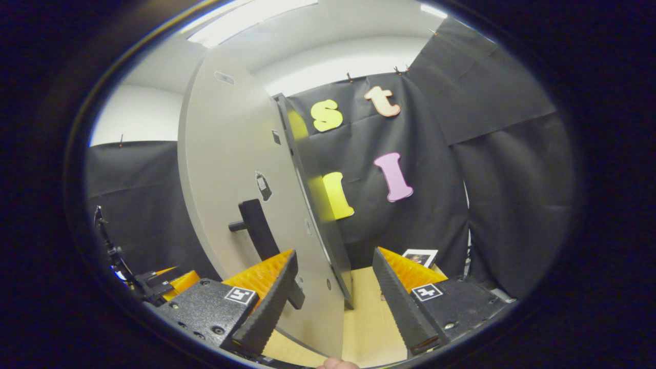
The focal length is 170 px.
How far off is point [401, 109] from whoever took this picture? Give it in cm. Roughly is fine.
~81 centimetres
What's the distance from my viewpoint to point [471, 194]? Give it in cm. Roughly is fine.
~71 centimetres
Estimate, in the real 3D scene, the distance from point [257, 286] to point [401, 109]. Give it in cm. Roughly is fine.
~106 centimetres
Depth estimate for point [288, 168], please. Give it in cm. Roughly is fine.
~38 centimetres
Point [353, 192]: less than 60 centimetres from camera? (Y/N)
N
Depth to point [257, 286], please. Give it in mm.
~82 millimetres
